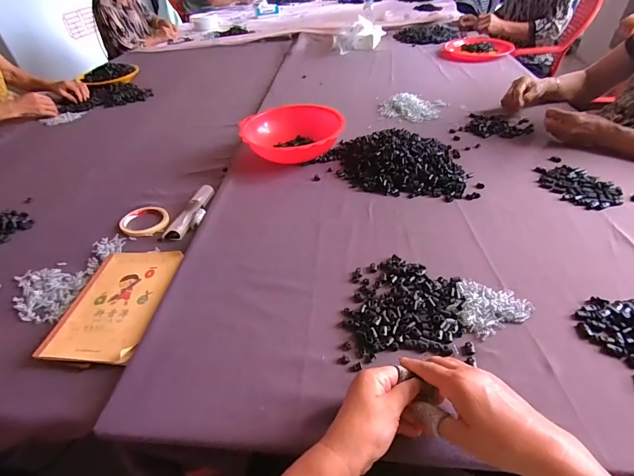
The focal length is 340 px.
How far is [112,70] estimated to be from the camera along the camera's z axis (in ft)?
4.920

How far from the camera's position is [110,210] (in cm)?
76.2

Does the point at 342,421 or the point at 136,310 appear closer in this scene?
the point at 342,421

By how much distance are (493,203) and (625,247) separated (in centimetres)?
21.5

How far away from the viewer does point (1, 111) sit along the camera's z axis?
3.812ft

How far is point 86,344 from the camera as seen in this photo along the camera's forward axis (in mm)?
492

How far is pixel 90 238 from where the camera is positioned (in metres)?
0.702

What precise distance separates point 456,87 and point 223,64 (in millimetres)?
1009

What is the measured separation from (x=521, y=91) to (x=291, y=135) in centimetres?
62.6

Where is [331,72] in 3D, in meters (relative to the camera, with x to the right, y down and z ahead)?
(0.060, -0.667, 1.385)

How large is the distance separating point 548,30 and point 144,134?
1.775m

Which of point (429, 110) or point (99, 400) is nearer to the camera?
point (99, 400)

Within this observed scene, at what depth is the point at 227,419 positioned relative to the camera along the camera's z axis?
0.400 metres

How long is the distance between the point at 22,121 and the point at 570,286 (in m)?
1.649

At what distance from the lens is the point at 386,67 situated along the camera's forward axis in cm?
137.5

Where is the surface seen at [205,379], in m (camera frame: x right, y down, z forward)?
(-0.144, 0.182, 0.444)

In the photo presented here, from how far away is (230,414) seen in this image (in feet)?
1.329

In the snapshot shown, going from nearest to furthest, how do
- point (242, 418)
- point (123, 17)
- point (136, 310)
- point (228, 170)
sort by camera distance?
point (242, 418) < point (136, 310) < point (228, 170) < point (123, 17)

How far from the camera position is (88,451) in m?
0.727

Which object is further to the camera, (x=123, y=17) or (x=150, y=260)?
(x=123, y=17)

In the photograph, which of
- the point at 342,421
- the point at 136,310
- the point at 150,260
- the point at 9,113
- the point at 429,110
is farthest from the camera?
the point at 9,113

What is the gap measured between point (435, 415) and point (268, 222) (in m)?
0.444

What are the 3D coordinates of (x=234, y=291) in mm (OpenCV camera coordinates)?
(-131, 85, 545)
